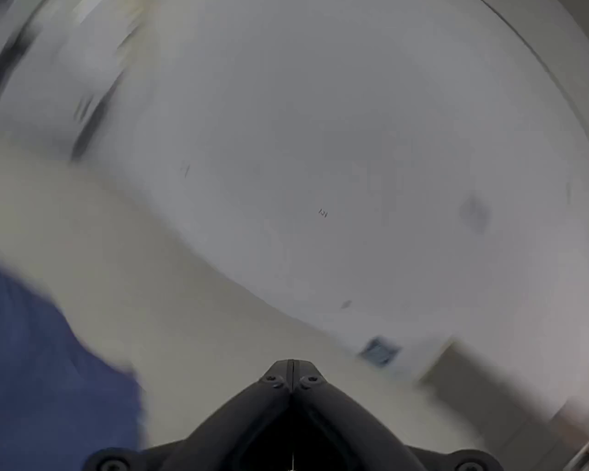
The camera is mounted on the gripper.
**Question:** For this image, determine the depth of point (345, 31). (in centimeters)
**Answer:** 110.0

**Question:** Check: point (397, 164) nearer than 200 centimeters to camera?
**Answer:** yes

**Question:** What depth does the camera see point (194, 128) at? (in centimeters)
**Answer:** 111.8

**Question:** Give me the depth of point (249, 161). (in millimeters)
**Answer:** 1131

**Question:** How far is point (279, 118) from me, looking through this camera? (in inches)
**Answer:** 44.2

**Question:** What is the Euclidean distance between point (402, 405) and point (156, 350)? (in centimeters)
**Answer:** 81.0

